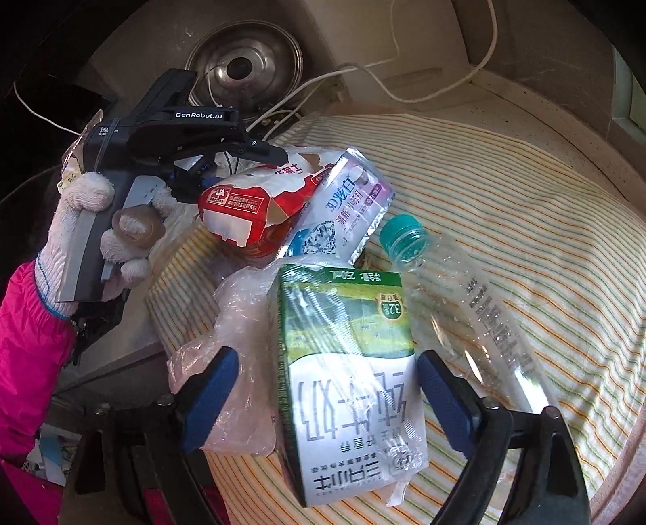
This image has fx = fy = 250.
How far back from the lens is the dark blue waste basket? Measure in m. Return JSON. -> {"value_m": null}
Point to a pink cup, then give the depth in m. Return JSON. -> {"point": null, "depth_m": null}
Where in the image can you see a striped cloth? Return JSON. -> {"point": [505, 194]}
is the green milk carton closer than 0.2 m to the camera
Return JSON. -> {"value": true}
